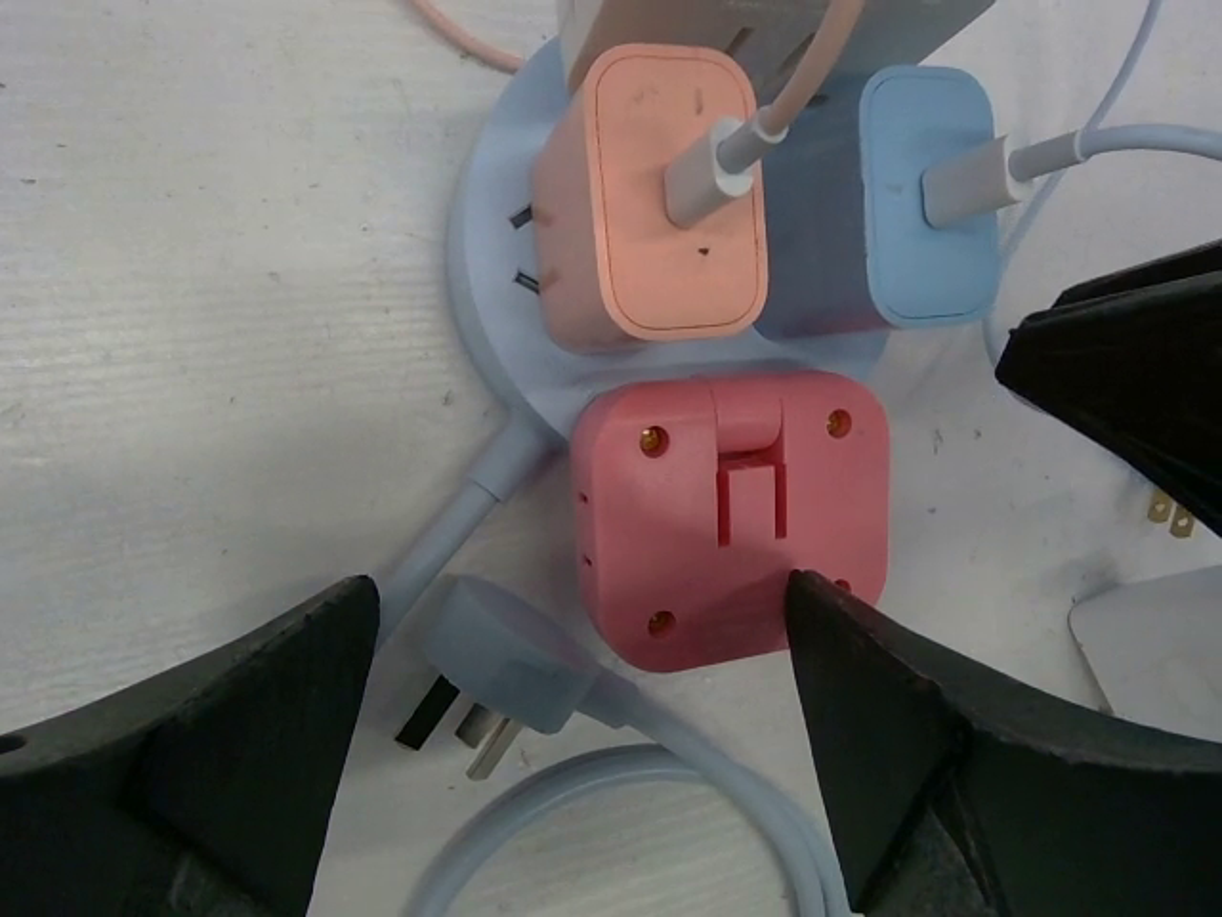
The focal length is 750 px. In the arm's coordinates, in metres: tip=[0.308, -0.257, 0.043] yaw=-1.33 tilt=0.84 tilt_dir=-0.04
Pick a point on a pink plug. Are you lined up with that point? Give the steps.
Pink plug: pixel (718, 486)
Spot straight below the gripper: (582, 587)
Error right in the picture ≈ 0.024 m
Error up in the picture ≈ 0.020 m
Picture right, in the arm's axes = (cos(yaw), sin(yaw)) = (cos(-1.33), sin(-1.33)) = (0.238, -0.971)
Picture up, in the arm's axes = (-sin(yaw), cos(yaw)) = (0.971, 0.238)
Move = error right * picture right + error up * picture up = 0.024 * (0.238, -0.971) + 0.020 * (0.971, 0.238) = (0.025, -0.019) m
Target = tip + move = (0.308, -0.257) + (0.025, -0.019) = (0.333, -0.276) m
Distance to move = sqrt(0.025^2 + (-0.019)^2) = 0.031 m
Lined up (within 0.02 m)? 0.031 >= 0.02, so no
